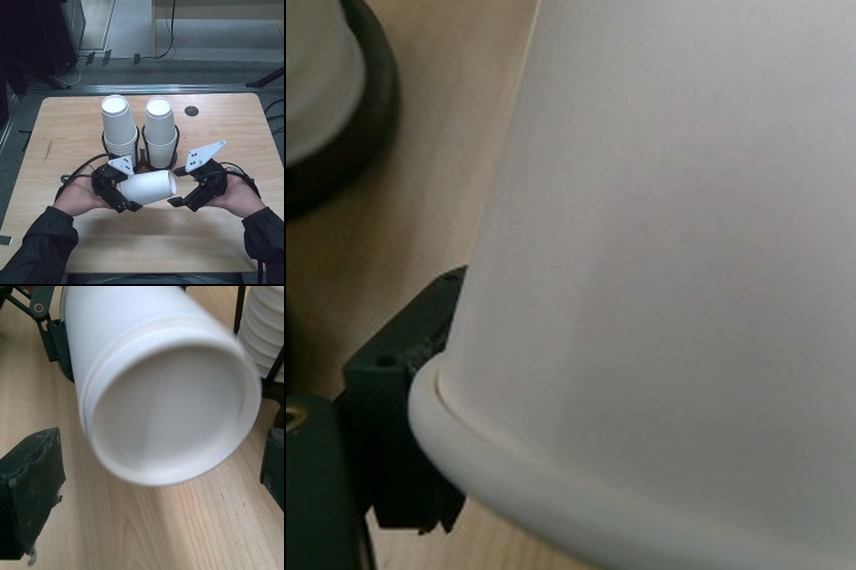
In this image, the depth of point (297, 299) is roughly 18.3 cm.
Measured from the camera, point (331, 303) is 18.3 cm away.
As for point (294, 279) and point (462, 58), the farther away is point (462, 58).
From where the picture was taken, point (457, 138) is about 20.2 cm away.
